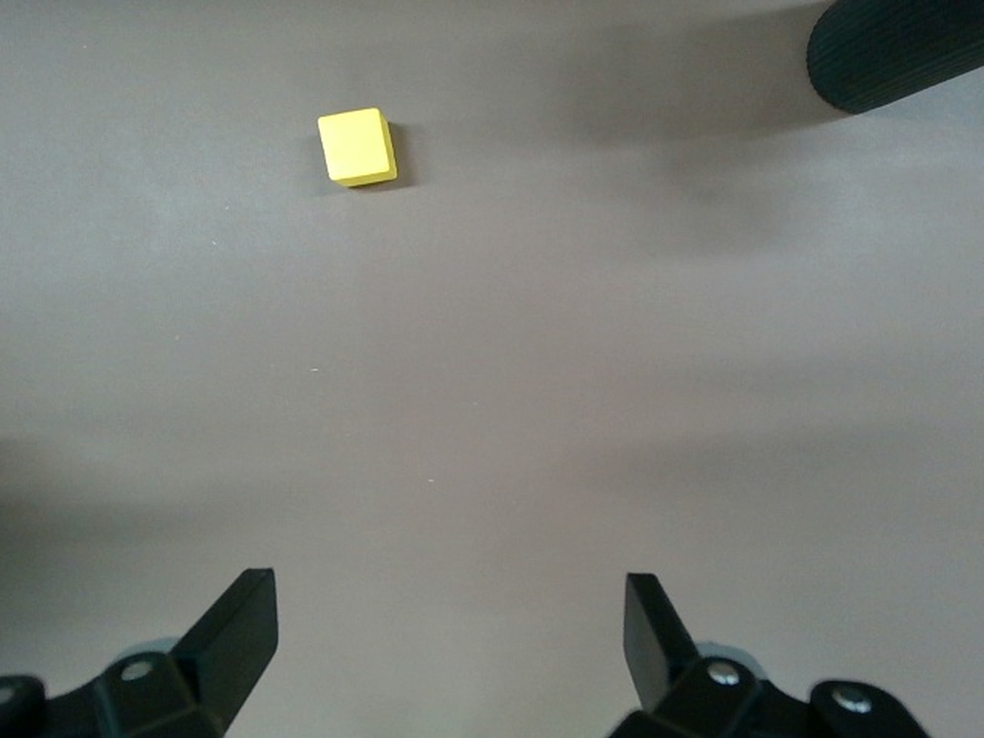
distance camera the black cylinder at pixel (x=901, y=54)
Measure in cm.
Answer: approximately 39.6 cm
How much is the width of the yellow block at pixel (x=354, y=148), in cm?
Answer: approximately 5.5 cm
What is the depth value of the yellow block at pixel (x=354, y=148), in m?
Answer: approximately 0.471 m
